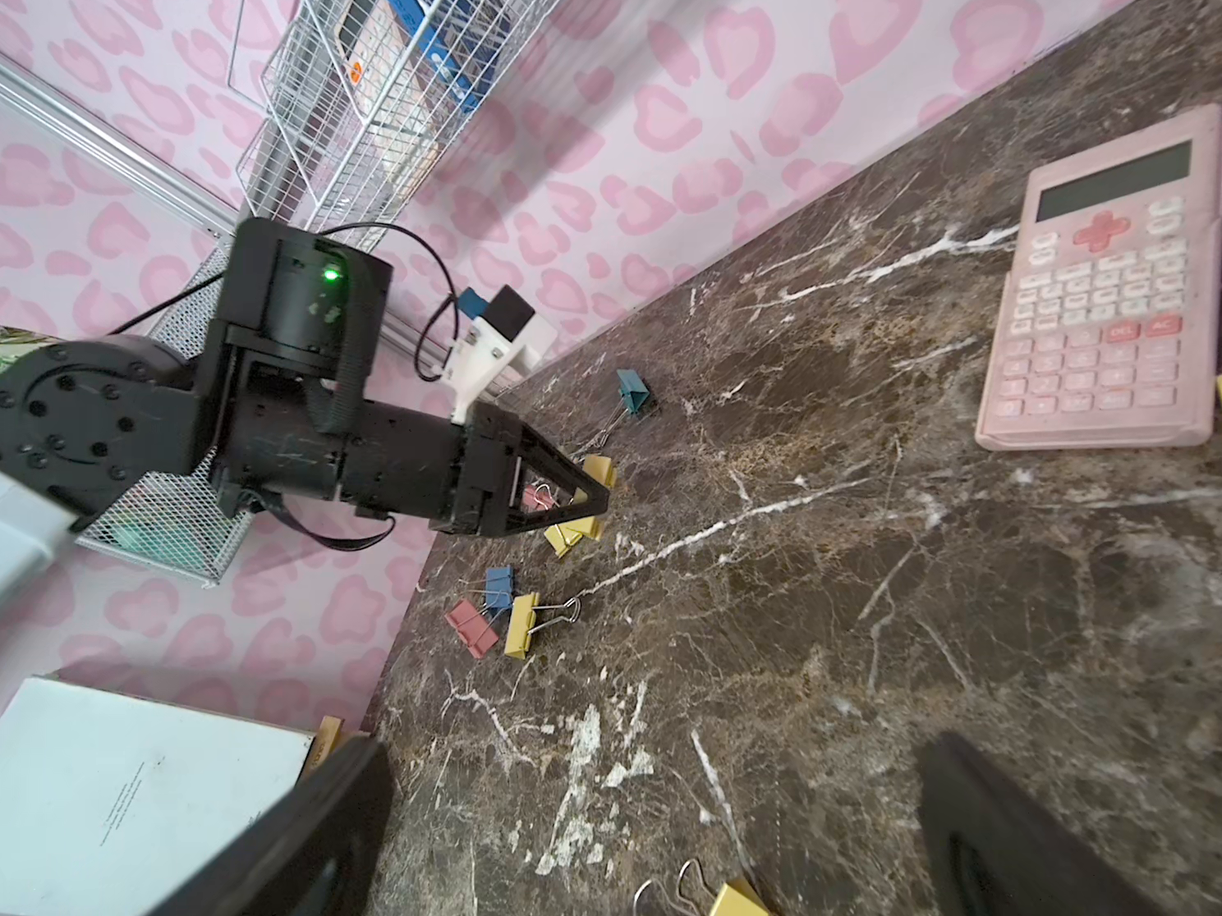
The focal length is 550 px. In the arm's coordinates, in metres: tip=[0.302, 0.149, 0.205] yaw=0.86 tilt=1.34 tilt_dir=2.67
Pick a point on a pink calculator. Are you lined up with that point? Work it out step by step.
Pink calculator: pixel (1107, 327)
Going straight down, the gripper lands at: (1040, 911)
Error right in the picture ≈ 0.120 m
Error up in the picture ≈ 0.181 m
Picture right, in the arm's axes = (cos(yaw), sin(yaw)) = (cos(0.86), sin(0.86)) = (0.652, 0.758)
Picture up, in the arm's axes = (-sin(yaw), cos(yaw)) = (-0.758, 0.652)
Move = error right × picture right + error up × picture up = 0.120 × (0.652, 0.758) + 0.181 × (-0.758, 0.652) = (-0.059, 0.209) m
Target = tip + move = (0.302, 0.149) + (-0.059, 0.209) = (0.243, 0.358) m
Length of the move = √((-0.059)² + 0.209²) = 0.217 m
Lined up (within 0.02 m)? 0.217 ≥ 0.02, so no
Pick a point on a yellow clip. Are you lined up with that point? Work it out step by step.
Yellow clip: pixel (521, 621)
Going straight down, the gripper lands at: (1040, 911)
Error right in the picture ≈ -0.328 m
Error up in the picture ≈ 0.219 m
Picture right, in the arm's axes = (cos(yaw), sin(yaw)) = (cos(0.86), sin(0.86)) = (0.652, 0.758)
Picture up, in the arm's axes = (-sin(yaw), cos(yaw)) = (-0.758, 0.652)
Move = error right × picture right + error up × picture up = -0.328 × (0.652, 0.758) + 0.219 × (-0.758, 0.652) = (-0.380, -0.106) m
Target = tip + move = (0.302, 0.149) + (-0.380, -0.106) = (-0.078, 0.043) m
Length of the move = √((-0.380)² + (-0.106)²) = 0.395 m
Lined up (within 0.02 m)? 0.395 ≥ 0.02, so no
